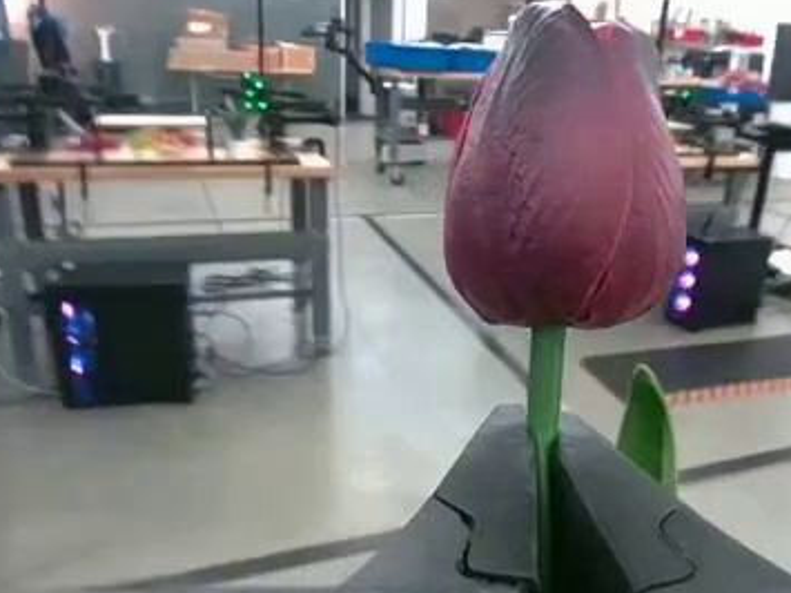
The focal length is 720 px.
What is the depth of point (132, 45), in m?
4.383
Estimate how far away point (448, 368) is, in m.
3.098
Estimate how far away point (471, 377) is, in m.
3.022
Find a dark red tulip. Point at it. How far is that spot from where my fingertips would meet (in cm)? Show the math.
Where the fingertips would meet: pixel (543, 448), depth ≈ 11.0 cm
Dark red tulip: pixel (564, 226), depth ≈ 9.1 cm
Ahead = object depth − fingertip depth = 9.1 − 11.0 = -1.9 cm
Right of the fingertips ≈ 0.1 cm
Down from the fingertips ≈ -3.1 cm
Distance = √(ahead² + right² + down²) = √((-1.9)² + 0.1² + (-3.1)²) = 3.6 cm
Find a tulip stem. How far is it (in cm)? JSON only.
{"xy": [549, 337], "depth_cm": 10.1}
